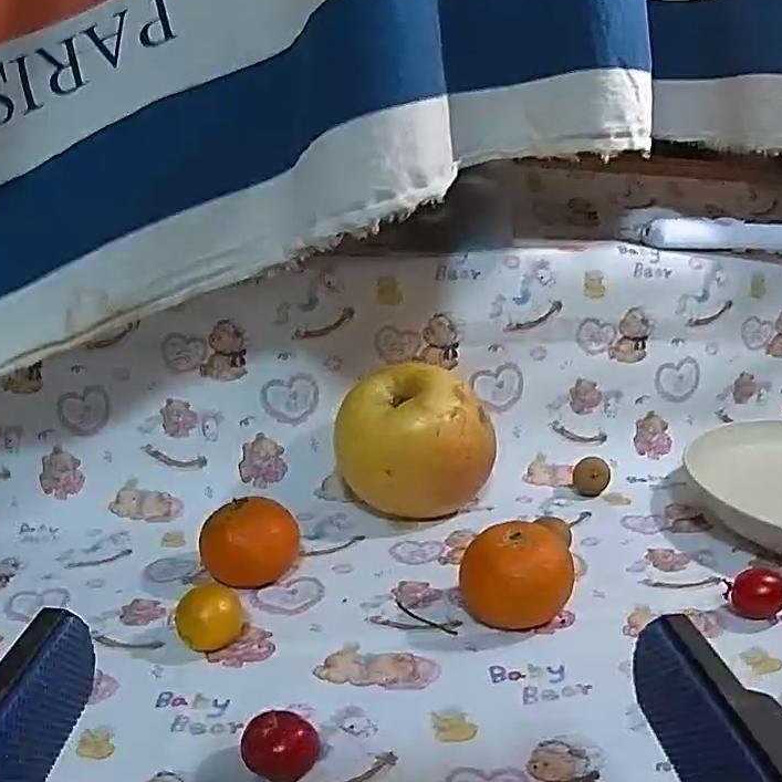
**Question:** Panning which way, right or left, would carry the small brown fruit @ 592,476 out of view before it ever reaches the centre?
**Answer:** Left.

**Question:** If the camera faces along -z, as in OpenGL, which would have the smaller z coordinate, the small brown fruit @ 592,476 or the tangerine @ 518,575?
**Answer:** The small brown fruit.

**Question:** Considering only the small brown fruit @ 592,476 and the tangerine @ 518,575, is the small brown fruit @ 592,476 in the background or the foreground?
**Answer:** The background.

**Question:** If a wiper moved rightward across the whole photo, which would it pass later, the little yellow fruit @ 210,615 or the small brown fruit @ 592,476?
**Answer:** The small brown fruit.

**Question:** Relative to the little yellow fruit @ 210,615, is steering to the left a move toward or away from it?
**Answer:** Toward.

